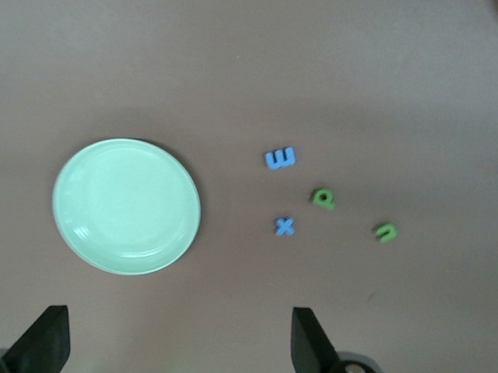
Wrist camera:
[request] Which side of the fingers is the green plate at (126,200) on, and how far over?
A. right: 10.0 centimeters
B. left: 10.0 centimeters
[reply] B
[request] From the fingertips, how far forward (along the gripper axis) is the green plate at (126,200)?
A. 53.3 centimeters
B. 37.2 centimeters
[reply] B
